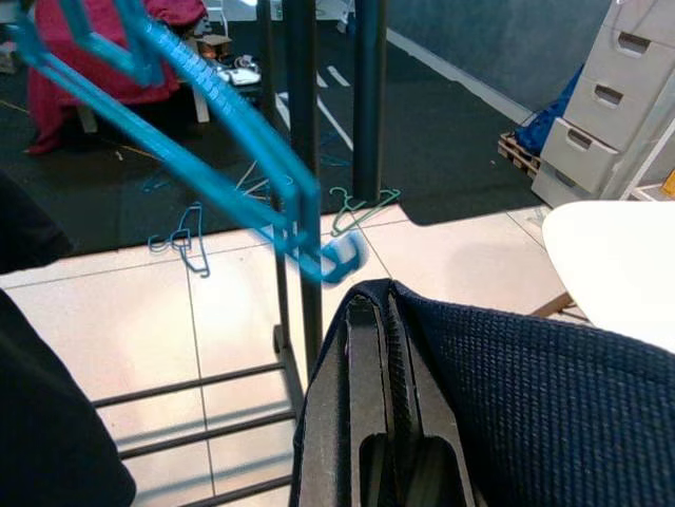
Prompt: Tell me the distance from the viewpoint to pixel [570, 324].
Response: 6.2 cm, roughly.

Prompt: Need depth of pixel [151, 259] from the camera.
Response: About 115.1 cm.

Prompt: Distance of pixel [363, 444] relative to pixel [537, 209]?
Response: 149.6 cm or so.

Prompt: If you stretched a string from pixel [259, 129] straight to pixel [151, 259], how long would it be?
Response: ~109.2 cm

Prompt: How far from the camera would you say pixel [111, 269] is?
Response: Maybe 111.6 cm.

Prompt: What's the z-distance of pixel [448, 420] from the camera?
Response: Roughly 6.7 cm from the viewpoint.

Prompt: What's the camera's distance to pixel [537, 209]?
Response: It's 140.0 cm away.

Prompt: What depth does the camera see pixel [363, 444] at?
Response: It's roughly 6.4 cm from the lens.

